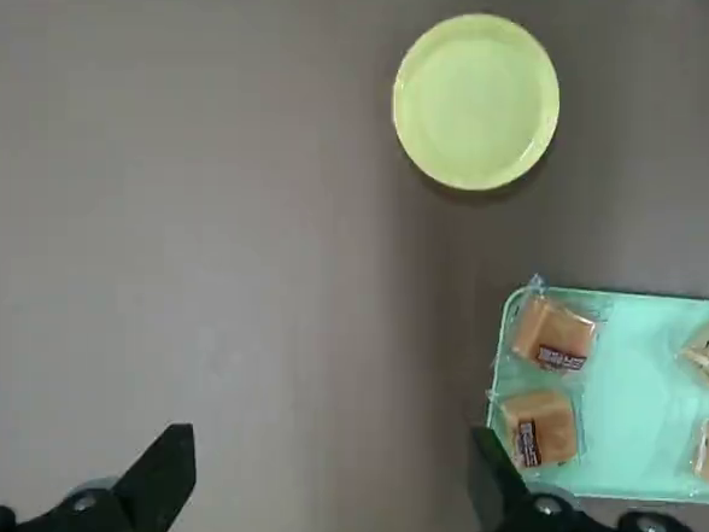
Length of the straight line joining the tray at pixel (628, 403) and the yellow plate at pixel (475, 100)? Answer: roughly 41.8cm
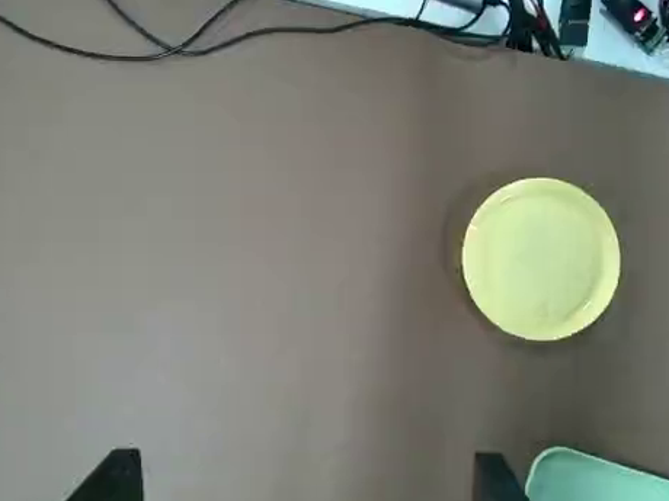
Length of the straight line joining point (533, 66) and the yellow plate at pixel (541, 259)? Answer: roughly 23.3cm
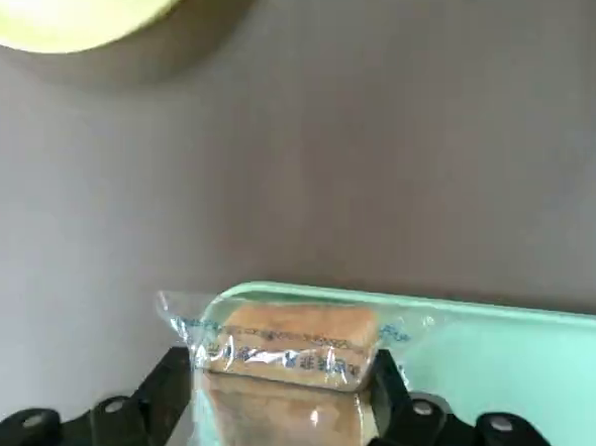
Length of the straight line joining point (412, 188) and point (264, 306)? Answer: roughly 9.0cm
